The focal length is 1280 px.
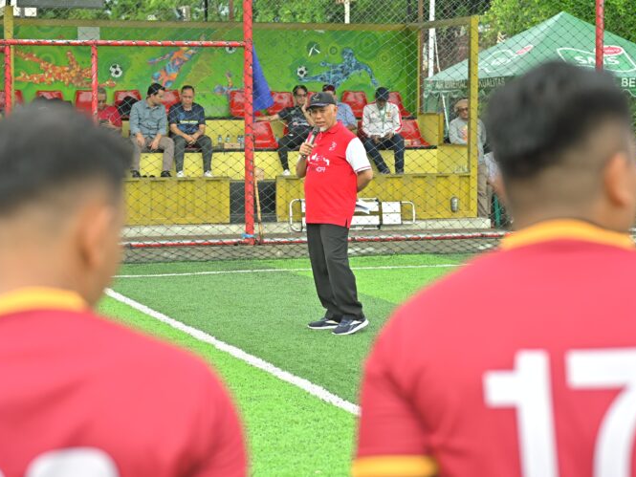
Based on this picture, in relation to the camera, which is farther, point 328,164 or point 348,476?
point 328,164

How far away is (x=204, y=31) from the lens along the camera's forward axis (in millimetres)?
20873

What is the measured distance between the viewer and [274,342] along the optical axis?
9.58 m

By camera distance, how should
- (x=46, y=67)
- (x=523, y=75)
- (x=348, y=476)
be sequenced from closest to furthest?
(x=523, y=75)
(x=348, y=476)
(x=46, y=67)

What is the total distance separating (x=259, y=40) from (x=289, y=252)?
744cm

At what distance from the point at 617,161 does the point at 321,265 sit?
821 cm

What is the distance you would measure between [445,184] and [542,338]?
1676cm

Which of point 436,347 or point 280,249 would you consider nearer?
point 436,347

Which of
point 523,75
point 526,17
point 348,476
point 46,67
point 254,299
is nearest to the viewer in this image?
point 523,75

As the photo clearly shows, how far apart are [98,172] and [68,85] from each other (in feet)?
62.7

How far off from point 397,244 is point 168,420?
14.3m

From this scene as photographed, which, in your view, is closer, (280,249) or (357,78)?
(280,249)

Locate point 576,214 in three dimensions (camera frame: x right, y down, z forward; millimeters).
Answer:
(400, -37, 1988)

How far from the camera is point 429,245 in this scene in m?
15.9

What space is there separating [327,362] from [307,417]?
1699 mm

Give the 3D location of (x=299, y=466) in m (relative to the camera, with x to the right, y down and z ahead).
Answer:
(-0.09, 1.08, 6.02)

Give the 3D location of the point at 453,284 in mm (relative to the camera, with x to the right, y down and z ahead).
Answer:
(207, 70, 1956)

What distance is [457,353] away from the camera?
6.12 feet

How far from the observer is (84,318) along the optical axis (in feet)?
5.80

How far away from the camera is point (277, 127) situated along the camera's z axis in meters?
21.1

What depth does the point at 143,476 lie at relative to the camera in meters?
1.69

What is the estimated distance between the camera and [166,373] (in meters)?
1.73

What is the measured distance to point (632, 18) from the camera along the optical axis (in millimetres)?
26614
